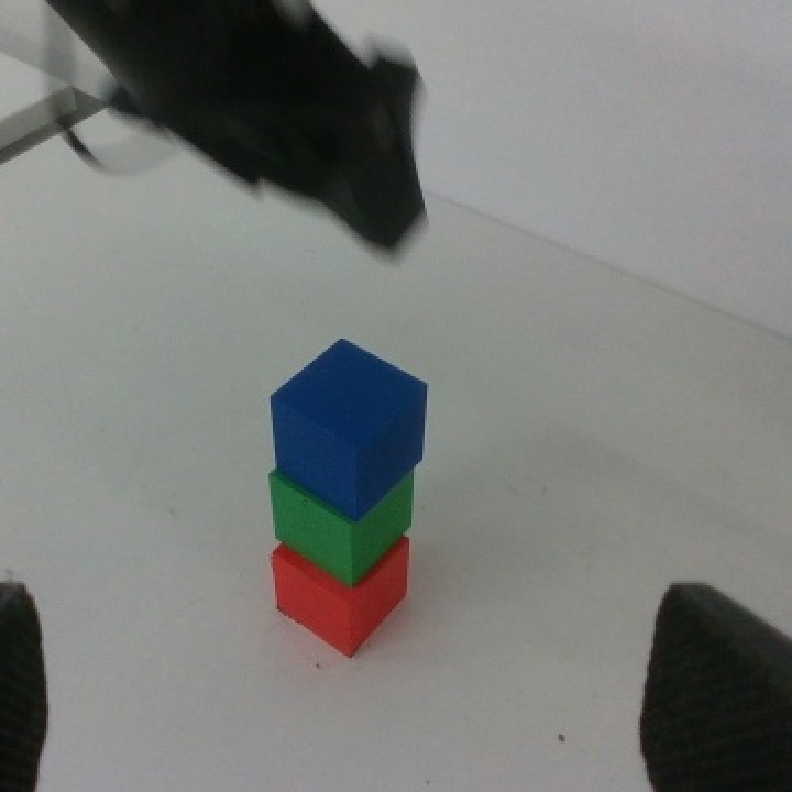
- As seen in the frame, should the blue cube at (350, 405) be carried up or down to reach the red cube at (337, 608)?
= down
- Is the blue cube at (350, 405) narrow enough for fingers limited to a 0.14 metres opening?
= Yes
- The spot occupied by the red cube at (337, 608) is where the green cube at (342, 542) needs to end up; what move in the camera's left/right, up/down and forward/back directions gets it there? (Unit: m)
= left: 0.000, down: 0.037, forward: 0.035
